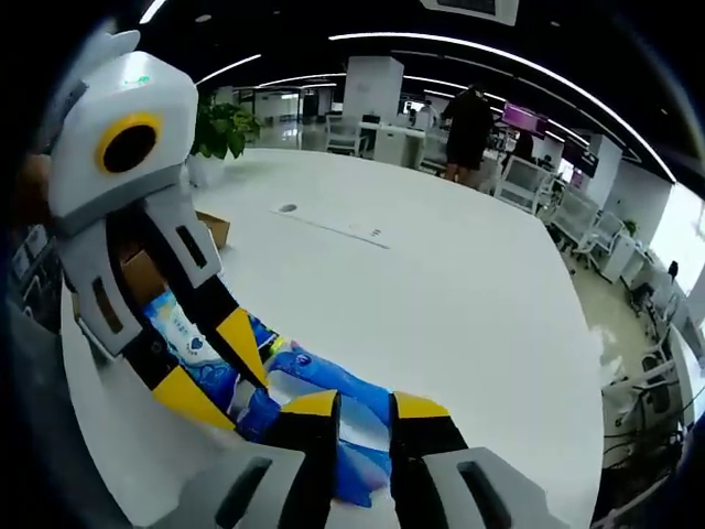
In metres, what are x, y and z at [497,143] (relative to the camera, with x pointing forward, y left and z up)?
(2.436, -1.883, 1.958)

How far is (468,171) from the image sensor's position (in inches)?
87.92

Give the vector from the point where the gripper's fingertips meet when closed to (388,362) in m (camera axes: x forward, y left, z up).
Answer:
(0.117, -0.016, -0.031)

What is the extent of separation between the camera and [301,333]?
260 millimetres

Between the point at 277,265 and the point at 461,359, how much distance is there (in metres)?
0.29

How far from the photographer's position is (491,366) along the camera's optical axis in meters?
0.24

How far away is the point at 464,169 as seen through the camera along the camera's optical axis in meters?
2.23

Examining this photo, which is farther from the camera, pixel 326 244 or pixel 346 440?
pixel 326 244

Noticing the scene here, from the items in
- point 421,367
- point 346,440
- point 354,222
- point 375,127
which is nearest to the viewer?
point 346,440

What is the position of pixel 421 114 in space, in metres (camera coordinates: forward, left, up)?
(4.126, -1.317, 3.823)

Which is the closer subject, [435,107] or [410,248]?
[410,248]

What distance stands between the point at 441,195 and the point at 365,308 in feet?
1.77

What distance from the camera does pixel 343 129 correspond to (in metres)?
2.72

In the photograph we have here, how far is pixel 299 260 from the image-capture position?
1.172 feet

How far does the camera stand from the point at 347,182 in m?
0.66

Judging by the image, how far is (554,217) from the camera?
1902 mm

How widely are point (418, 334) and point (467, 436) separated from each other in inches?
5.42

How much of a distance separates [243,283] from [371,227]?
0.27 m

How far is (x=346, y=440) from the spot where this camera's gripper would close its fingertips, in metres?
0.05

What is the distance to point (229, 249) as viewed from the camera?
1.191 ft

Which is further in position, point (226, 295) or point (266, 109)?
point (266, 109)

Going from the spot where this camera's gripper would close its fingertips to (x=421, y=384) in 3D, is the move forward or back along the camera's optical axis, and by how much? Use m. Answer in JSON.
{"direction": "forward", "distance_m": 0.098}

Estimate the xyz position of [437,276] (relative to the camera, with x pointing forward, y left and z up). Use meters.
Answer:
(0.363, -0.121, 0.012)

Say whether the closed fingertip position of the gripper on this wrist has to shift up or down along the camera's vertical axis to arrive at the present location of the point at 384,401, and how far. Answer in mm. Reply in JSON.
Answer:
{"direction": "down", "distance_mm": 31}

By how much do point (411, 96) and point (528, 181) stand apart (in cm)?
453.0

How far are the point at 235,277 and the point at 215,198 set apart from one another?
0.39 metres

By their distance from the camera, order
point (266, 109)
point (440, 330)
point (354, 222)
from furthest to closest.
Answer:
1. point (266, 109)
2. point (354, 222)
3. point (440, 330)
